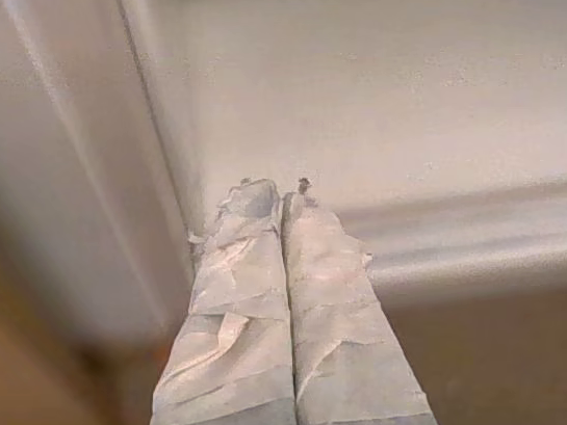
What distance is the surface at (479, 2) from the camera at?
Estimated at 110.3 centimetres.

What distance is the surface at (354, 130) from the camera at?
Estimated at 97.6 centimetres.

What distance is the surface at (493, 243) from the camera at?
Estimated at 88.2 centimetres.

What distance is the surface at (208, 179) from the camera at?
Estimated at 92.7 centimetres.

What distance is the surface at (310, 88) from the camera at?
Estimated at 102.1 centimetres.

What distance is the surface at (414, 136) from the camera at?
Estimated at 96.9 centimetres.

